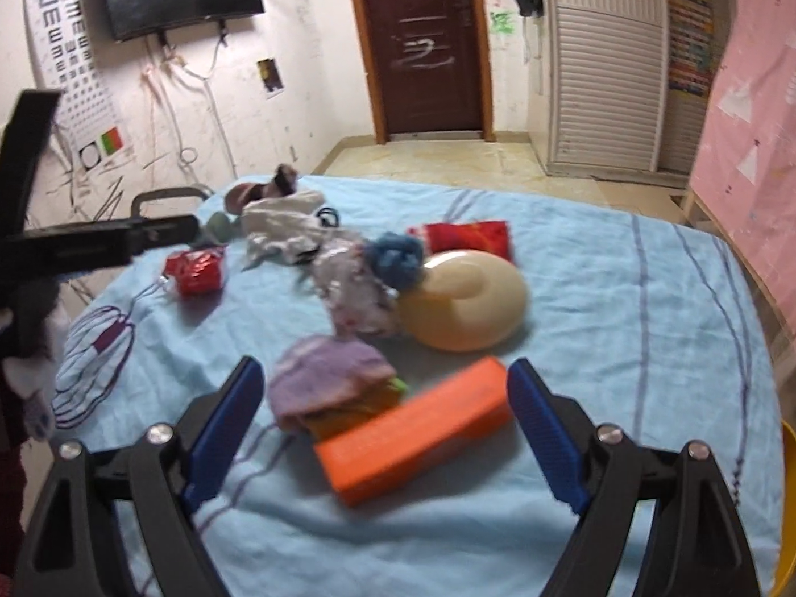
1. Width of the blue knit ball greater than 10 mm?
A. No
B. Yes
B
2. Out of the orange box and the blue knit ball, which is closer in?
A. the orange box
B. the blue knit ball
A
